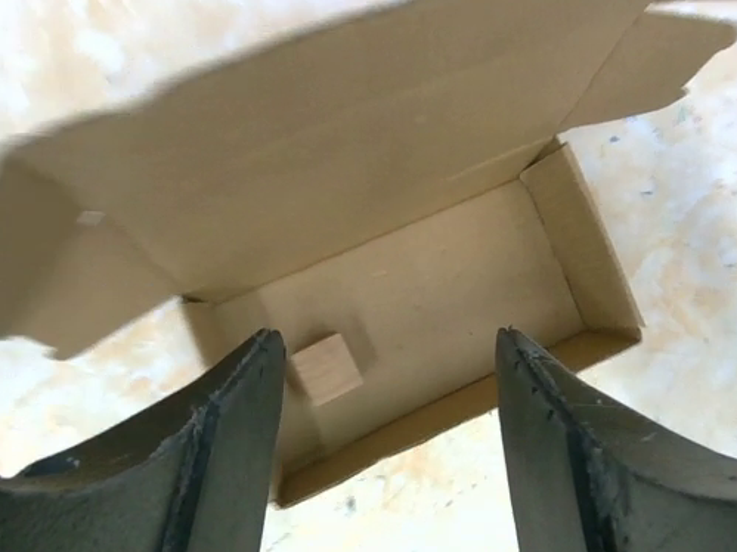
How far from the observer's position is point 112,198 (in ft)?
0.520

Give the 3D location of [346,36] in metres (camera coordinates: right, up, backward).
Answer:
(-0.005, 0.050, -0.131)

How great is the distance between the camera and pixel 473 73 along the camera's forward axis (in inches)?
6.89

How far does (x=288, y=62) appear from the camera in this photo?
0.132 metres

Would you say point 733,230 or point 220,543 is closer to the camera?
point 220,543

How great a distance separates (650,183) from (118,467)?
32.9cm

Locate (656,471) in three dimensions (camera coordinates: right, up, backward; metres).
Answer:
(0.033, -0.022, -0.072)

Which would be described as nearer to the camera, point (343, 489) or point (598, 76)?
point (598, 76)

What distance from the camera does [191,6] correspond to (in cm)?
31.9

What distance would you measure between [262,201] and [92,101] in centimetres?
15.9

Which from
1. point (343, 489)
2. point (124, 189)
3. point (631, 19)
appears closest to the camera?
point (124, 189)

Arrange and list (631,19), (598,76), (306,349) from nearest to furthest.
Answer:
(631,19) < (598,76) < (306,349)

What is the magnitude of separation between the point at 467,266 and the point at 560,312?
5.4 centimetres

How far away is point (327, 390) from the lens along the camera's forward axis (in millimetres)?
286

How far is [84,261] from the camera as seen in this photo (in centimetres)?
18.3

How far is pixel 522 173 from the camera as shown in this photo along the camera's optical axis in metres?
0.319

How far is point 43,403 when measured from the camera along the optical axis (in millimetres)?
298

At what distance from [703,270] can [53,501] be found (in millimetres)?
353

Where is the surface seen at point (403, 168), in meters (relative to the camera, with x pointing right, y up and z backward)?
(0.013, 0.039, -0.233)

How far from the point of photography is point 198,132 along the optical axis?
14.4cm

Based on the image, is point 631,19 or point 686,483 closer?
point 686,483

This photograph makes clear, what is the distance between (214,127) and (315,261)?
0.167 metres

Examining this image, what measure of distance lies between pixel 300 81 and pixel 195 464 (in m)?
0.089
